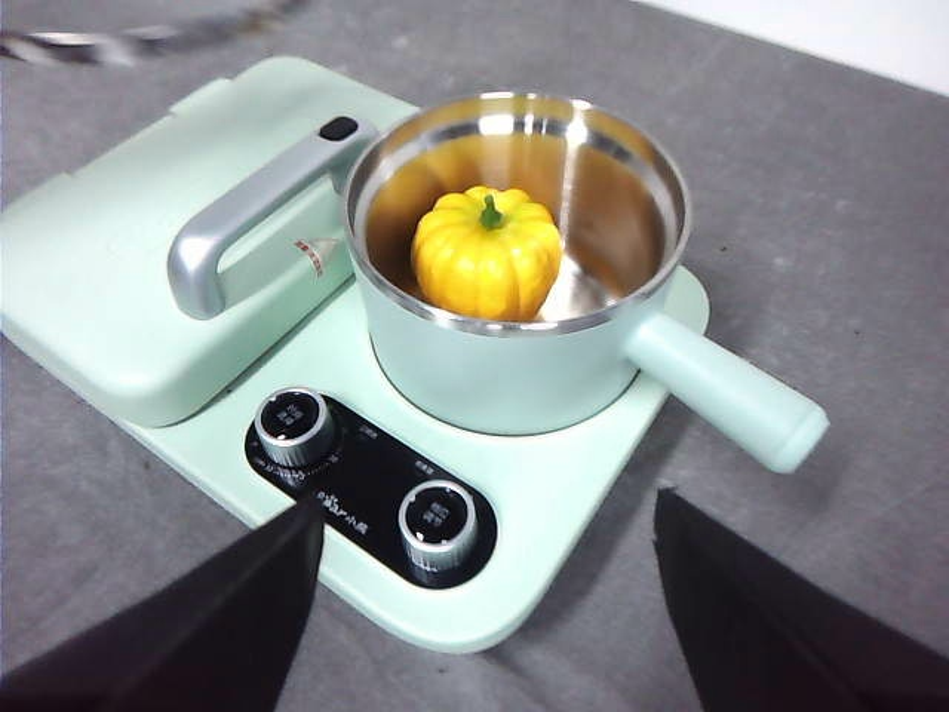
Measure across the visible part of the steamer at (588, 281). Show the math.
Physical span: about 15.3 cm
Edge pixels: (569, 424), (612, 114)
Span in the image = sqrt((612 - 569)^2 + (424 - 114)^2) = 313 px
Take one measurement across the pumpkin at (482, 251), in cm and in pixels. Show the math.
Physical span: about 7.8 cm
Edge pixels: (413, 243), (561, 261)
Span in the image = sqrt((561 - 413)^2 + (261 - 243)^2) = 149 px
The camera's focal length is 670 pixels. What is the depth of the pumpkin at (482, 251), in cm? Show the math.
Depth = focal length * physical span / span in the image = 670 * 7.8 / 149 = 35.1 cm
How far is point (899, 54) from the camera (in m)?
0.604
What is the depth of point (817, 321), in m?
0.443
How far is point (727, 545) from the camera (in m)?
0.098
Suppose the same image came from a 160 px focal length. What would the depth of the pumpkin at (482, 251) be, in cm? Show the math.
Depth = focal length * physical span / span in the image = 160 * 7.8 / 149 = 8.4 cm
